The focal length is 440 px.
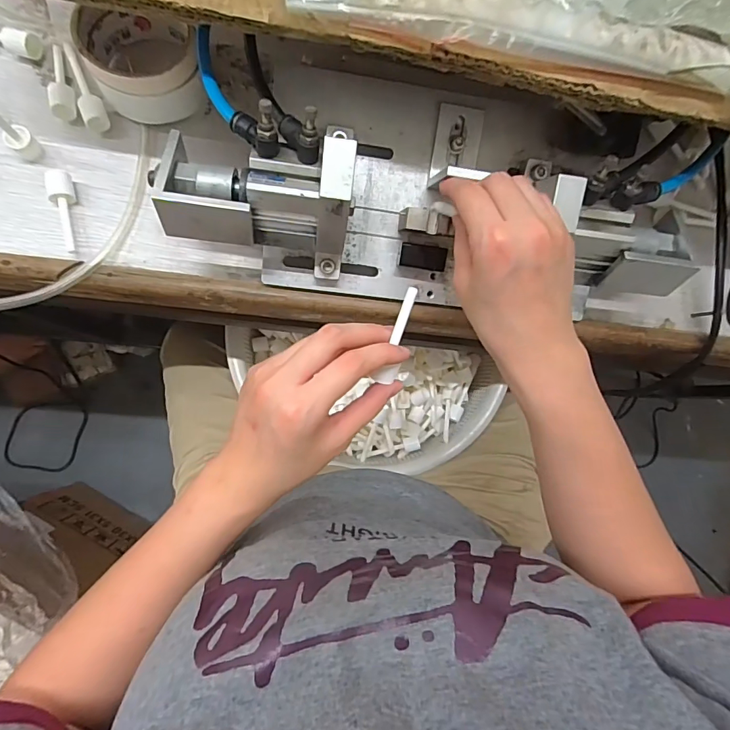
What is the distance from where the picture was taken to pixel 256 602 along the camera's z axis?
0.214m

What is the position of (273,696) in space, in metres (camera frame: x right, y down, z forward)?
(-0.037, 0.137, 0.180)

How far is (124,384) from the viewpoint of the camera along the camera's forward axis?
40.78 inches

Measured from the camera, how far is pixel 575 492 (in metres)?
0.294

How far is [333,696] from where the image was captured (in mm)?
181

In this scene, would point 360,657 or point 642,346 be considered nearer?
point 360,657

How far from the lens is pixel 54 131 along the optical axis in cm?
36.2

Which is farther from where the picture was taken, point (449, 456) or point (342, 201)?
point (449, 456)

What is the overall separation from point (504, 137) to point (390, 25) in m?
0.145

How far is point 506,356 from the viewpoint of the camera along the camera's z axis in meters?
0.270

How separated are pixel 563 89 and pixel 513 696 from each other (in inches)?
12.40

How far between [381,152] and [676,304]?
1.052ft

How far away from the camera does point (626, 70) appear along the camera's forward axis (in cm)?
25.8

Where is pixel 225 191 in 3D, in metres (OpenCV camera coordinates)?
(-0.094, -0.117, 0.297)

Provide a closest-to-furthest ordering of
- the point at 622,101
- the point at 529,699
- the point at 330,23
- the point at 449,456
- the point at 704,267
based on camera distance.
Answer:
the point at 529,699 → the point at 330,23 → the point at 622,101 → the point at 704,267 → the point at 449,456

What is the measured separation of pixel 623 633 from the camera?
0.659ft

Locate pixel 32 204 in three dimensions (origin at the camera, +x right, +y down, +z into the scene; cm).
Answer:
(-26.8, -13.0, 35.6)

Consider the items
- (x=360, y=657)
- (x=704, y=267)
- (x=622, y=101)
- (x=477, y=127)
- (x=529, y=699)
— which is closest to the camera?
(x=529, y=699)

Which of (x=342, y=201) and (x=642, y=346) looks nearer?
(x=342, y=201)

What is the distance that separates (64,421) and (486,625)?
1.098 meters

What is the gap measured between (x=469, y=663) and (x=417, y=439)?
0.382m

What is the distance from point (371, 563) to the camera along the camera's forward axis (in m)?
0.237

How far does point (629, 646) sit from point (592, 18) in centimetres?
32.5
